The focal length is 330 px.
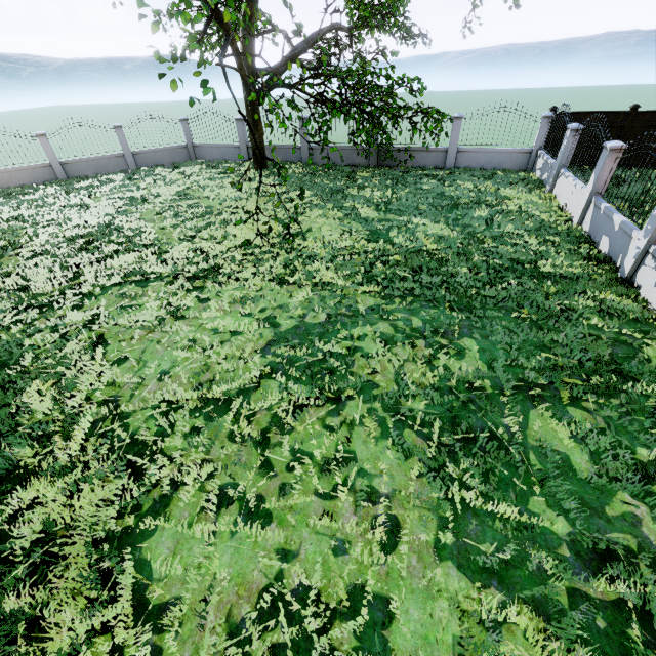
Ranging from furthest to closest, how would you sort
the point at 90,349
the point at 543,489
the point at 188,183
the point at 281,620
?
the point at 188,183 > the point at 90,349 > the point at 543,489 > the point at 281,620

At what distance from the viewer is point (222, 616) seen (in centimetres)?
332

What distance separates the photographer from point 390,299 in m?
7.60

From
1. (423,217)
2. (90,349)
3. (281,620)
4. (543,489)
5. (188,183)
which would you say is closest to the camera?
(281,620)

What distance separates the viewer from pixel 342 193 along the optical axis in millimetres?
13828

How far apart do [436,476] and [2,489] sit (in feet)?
19.1

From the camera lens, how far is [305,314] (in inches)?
289

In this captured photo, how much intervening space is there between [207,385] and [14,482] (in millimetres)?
2773

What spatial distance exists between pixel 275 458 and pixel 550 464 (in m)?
3.76

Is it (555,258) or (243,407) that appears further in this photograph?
(555,258)

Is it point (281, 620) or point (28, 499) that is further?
point (28, 499)

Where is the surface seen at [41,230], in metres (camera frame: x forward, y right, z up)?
(11.80, -10.31, 3.52)

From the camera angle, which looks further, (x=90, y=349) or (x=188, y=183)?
(x=188, y=183)

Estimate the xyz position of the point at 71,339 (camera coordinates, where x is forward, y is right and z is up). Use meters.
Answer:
(6.93, -5.42, -0.25)

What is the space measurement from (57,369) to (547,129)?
1898 centimetres

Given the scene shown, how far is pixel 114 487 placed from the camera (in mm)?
4281

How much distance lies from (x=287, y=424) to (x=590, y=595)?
3978 mm

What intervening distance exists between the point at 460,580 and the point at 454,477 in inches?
45.2

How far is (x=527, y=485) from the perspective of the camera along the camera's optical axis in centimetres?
428

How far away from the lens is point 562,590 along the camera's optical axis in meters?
3.29

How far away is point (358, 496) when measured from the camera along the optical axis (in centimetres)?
427

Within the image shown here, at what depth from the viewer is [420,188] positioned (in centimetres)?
1425

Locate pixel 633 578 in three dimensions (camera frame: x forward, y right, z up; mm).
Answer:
(3432, 3201, -2622)
